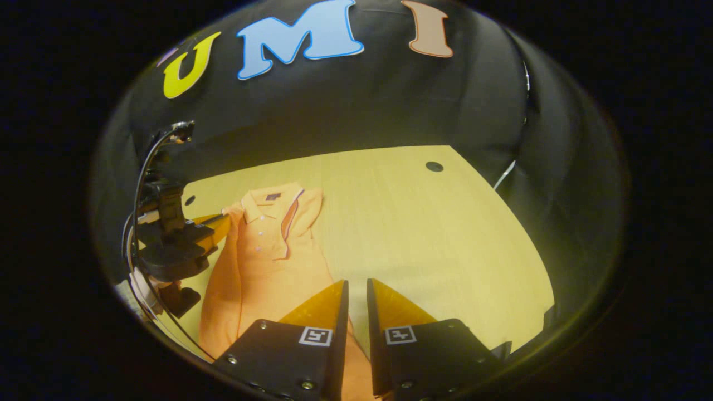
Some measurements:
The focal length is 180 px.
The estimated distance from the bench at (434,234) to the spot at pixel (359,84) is 19.4 in.
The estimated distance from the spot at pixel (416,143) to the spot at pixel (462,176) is 9.1 in.
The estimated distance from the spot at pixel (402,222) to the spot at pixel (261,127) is 21.2 in.
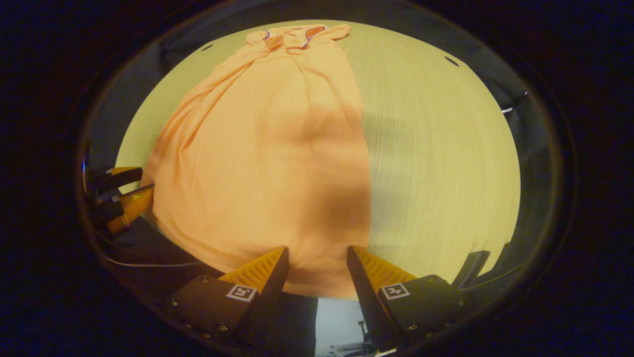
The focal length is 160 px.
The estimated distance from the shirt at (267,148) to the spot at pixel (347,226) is 4.5 in.
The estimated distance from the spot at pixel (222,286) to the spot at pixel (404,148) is 8.0 in.
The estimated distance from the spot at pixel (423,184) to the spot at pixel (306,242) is 5.3 in.
